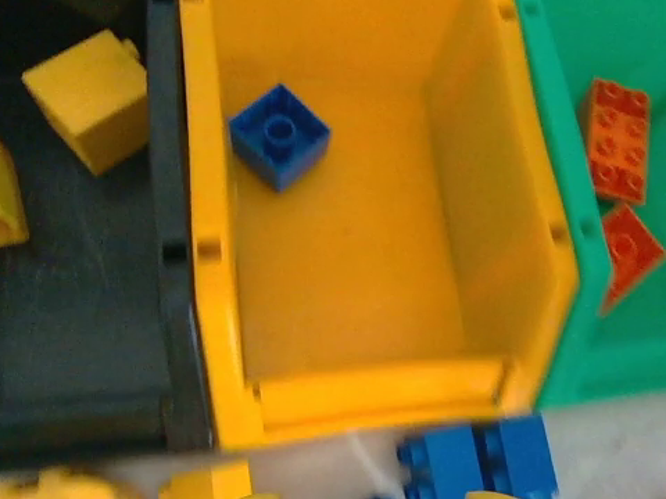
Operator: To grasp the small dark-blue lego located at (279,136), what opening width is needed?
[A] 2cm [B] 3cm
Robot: B
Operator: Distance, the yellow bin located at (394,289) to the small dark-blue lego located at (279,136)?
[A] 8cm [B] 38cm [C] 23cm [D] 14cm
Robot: A
